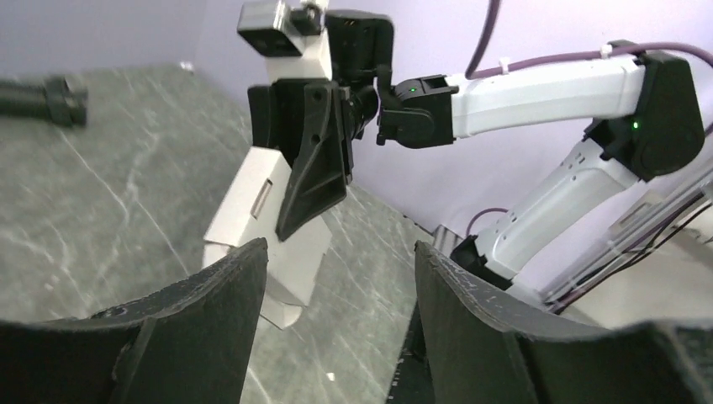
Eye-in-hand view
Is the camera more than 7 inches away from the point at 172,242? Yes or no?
Yes.

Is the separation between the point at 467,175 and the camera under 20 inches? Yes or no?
No.

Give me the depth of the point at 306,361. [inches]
About 16.7 inches.

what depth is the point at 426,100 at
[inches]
About 14.0 inches.

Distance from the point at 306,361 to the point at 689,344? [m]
About 0.436 meters.

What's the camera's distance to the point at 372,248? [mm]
About 650 millimeters.

